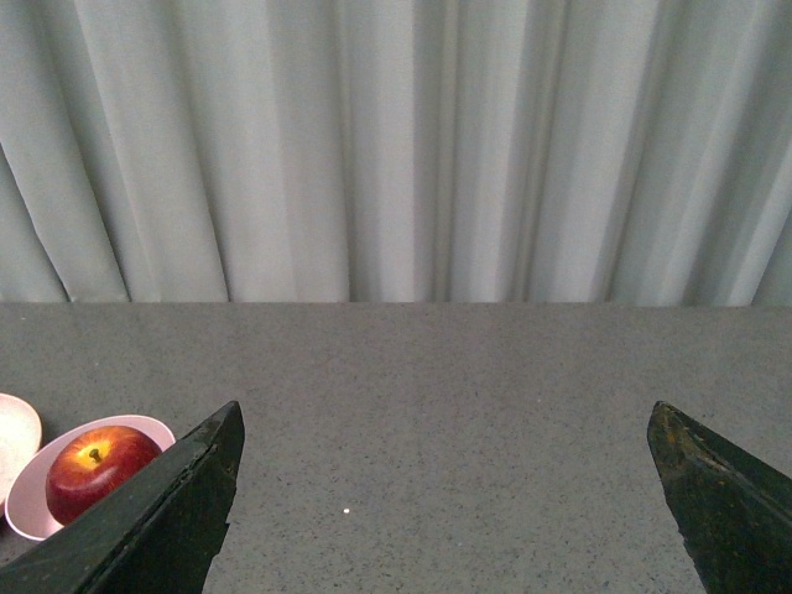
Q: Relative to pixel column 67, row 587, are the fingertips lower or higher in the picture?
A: higher
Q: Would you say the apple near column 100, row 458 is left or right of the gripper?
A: left
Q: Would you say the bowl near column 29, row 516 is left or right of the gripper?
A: left
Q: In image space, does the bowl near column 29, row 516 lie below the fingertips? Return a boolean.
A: true
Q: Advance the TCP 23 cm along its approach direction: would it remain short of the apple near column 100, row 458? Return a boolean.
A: false
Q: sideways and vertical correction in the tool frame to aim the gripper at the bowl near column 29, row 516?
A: 11.4 in left and 10.2 in down
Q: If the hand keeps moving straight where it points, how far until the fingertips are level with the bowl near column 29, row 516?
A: ~6.5 in
